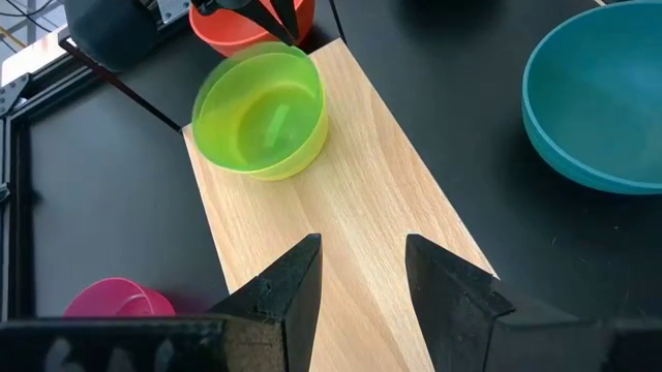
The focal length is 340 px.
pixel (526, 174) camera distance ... 29.7 centimetres
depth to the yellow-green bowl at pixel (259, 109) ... 33.2 centimetres
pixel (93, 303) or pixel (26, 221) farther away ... Pixel (26, 221)
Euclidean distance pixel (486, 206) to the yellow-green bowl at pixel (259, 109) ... 23.3 centimetres
